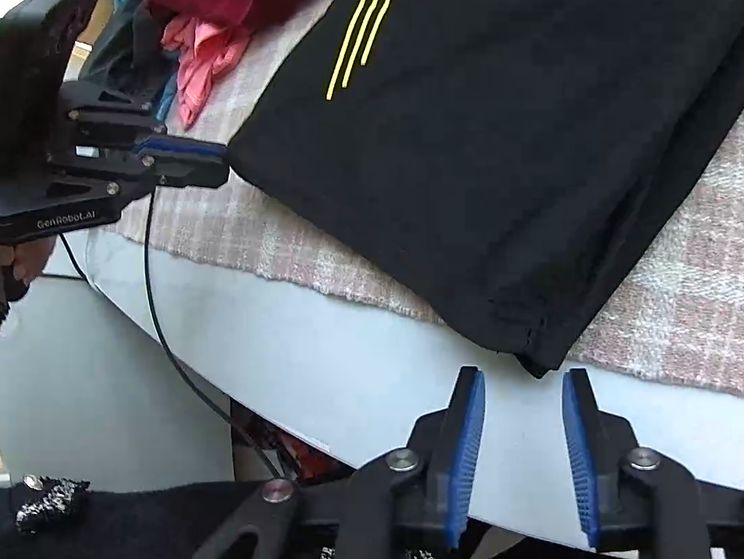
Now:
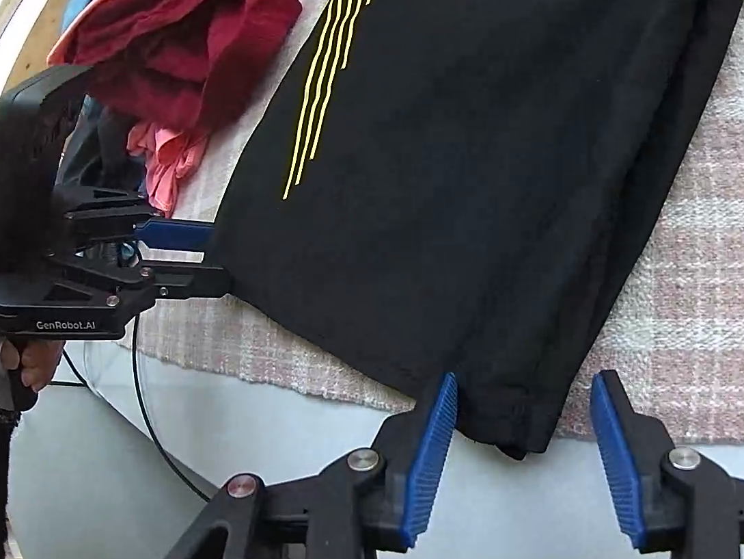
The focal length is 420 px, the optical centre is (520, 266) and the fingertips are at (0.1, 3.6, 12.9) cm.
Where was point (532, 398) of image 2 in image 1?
[552, 321]
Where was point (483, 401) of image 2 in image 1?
[504, 316]
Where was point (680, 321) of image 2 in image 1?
[707, 271]
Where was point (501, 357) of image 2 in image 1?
[526, 280]
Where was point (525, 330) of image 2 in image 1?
[552, 259]
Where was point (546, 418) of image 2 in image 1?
[564, 341]
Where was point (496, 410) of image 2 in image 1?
[515, 325]
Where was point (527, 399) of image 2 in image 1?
[546, 321]
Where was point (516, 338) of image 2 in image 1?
[542, 265]
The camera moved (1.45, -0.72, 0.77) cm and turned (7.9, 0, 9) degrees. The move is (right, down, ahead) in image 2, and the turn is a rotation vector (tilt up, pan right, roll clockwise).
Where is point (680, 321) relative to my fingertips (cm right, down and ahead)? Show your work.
Match in image 1: (707, 271)
Lens distortion: too large to triangulate
Depth ≈ 12.3 cm
Right of the camera ≈ 5.0 cm
Down from the camera ≈ 1.7 cm
Offset = (right, down, depth) − fingertips = (5.0, 1.7, 12.3) − (0.1, 3.6, 12.9) = (4.9, -1.9, -0.6) cm
Between the fingers? no
